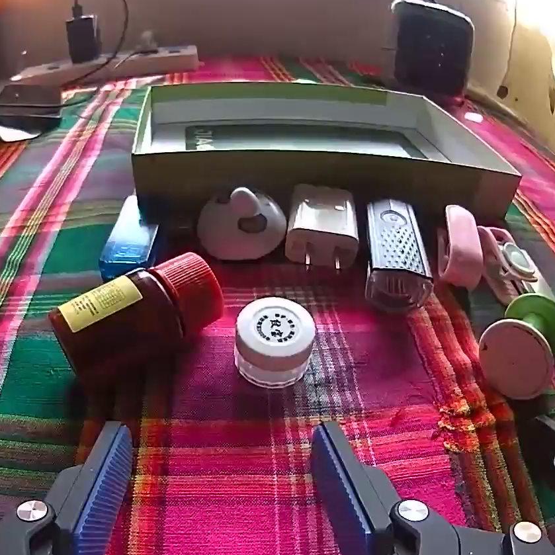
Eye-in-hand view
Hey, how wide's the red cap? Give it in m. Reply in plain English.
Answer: For the red cap, the width is 0.016 meters.
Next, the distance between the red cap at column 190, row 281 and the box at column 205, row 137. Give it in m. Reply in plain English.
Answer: The 3D distance between the red cap at column 190, row 281 and the box at column 205, row 137 comes to 0.189 meters.
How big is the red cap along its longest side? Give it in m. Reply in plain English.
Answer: From one end to the other, the red cap is roughly 0.026 meters.
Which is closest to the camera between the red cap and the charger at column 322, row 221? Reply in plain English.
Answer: Of the red cap and the charger at column 322, row 221, the one in front from the camera's view is the red cap.
